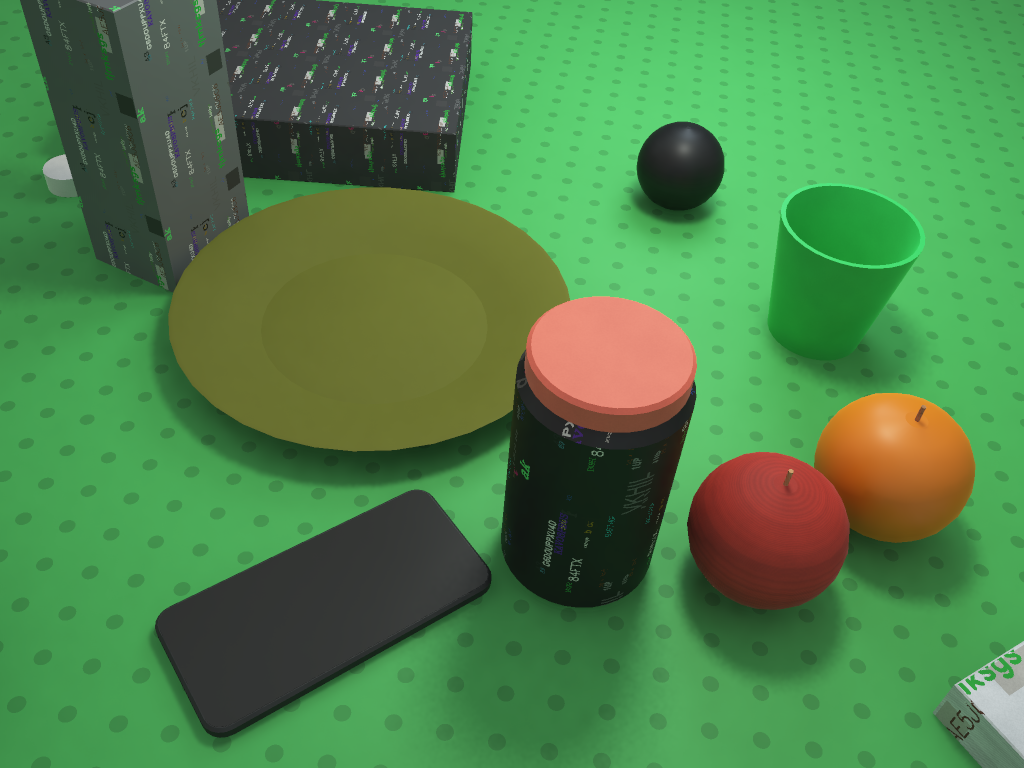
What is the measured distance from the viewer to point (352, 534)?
1.739 feet

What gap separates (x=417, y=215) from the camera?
28.45 inches

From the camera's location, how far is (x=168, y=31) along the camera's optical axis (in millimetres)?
569

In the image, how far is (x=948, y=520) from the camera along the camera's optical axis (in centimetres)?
52.4

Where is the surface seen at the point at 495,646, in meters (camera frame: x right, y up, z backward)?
(-0.008, -0.132, -0.498)

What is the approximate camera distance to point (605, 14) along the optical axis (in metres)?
1.013

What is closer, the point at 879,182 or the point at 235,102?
the point at 235,102

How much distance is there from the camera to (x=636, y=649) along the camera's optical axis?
50.1cm

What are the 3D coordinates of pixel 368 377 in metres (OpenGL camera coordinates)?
(-0.090, 0.004, -0.619)

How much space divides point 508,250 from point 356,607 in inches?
11.70

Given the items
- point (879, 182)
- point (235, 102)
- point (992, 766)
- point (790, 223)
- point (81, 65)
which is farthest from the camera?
point (879, 182)

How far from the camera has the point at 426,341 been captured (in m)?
0.646

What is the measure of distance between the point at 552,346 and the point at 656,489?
0.084 metres

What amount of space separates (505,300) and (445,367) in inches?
2.89

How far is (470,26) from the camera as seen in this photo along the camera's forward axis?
86.1 centimetres

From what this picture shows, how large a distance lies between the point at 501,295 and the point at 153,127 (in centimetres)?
24.2

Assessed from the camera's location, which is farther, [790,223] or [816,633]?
[790,223]

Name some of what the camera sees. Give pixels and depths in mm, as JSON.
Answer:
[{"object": "box", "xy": [348, 91], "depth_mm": 769}, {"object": "plate", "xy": [363, 318], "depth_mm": 658}]
